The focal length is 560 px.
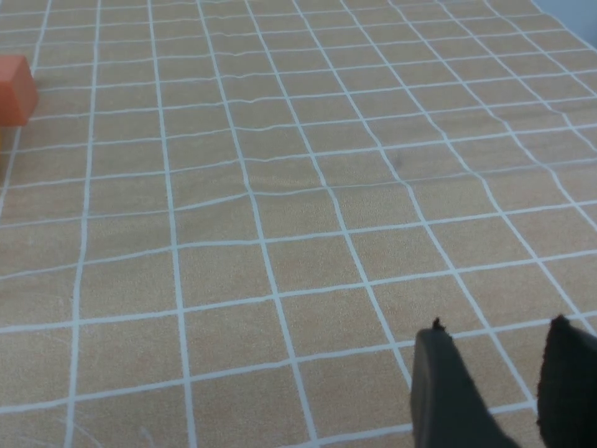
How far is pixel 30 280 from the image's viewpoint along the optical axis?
0.913 feet

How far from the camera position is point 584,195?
0.346 metres

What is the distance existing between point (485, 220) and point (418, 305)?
0.081 meters

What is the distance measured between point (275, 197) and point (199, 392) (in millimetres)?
138

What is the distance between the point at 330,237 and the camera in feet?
1.017

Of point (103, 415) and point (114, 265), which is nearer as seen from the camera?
point (103, 415)

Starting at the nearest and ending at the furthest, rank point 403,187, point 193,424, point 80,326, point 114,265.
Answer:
point 193,424, point 80,326, point 114,265, point 403,187

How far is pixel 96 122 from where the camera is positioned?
39.8cm

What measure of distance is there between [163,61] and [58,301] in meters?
0.272

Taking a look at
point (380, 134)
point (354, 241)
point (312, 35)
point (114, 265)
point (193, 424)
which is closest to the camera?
point (193, 424)

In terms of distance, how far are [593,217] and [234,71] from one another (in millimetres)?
285

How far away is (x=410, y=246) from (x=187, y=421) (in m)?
0.149

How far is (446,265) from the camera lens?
29.6 cm

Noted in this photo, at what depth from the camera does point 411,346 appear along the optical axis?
0.254 metres

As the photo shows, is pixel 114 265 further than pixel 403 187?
No

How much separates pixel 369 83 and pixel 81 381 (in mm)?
317

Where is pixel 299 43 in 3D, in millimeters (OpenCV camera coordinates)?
(1, -161, 509)

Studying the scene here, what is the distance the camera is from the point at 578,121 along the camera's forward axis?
0.413 m

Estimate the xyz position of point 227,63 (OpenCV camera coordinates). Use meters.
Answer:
(-0.060, -0.136, 0.477)

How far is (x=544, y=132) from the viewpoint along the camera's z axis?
40.1cm

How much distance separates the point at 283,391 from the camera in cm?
23.5

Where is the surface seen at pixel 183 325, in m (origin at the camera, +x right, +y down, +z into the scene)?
(-0.054, 0.047, 0.259)
